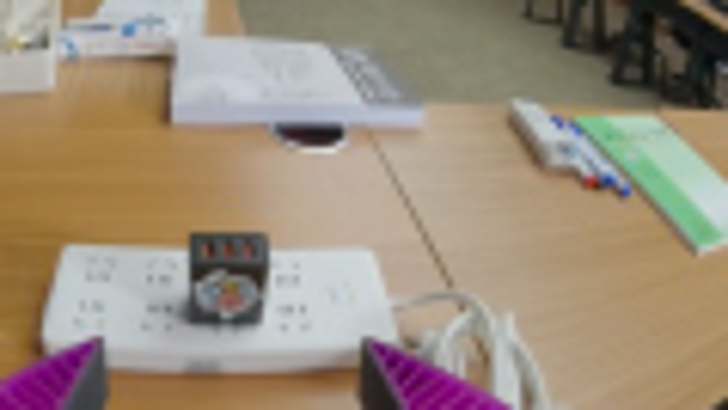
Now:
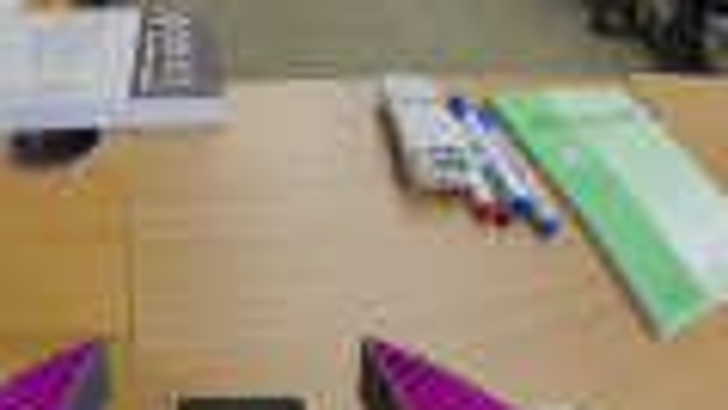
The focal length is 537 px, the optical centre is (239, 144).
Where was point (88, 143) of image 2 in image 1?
[335, 135]
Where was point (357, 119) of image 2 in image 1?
[498, 127]
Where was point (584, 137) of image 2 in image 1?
[635, 145]
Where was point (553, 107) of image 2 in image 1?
[613, 126]
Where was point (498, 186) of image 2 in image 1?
[594, 168]
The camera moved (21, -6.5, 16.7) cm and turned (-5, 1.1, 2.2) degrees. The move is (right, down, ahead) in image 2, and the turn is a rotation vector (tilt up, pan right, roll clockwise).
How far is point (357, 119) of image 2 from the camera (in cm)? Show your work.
Same point in image 1: (498, 127)
Lens distortion: too large to triangulate
Depth by eye ≈ 44.7 cm
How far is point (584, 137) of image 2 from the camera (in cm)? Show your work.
Same point in image 1: (635, 145)
Lens distortion: too large to triangulate
Depth by eye ≈ 42.2 cm
